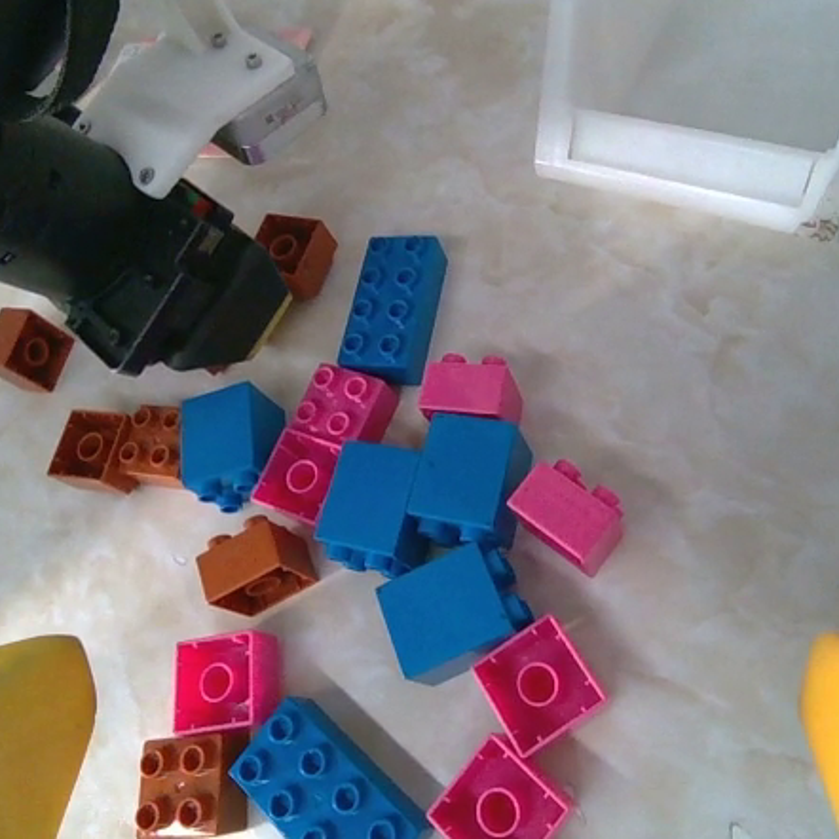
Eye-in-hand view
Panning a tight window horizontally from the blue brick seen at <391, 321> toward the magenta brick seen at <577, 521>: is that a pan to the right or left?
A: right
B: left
A

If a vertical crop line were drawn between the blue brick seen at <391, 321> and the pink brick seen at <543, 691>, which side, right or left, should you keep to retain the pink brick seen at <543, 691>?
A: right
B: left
A

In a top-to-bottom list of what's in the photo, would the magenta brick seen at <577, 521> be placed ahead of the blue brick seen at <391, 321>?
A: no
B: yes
A

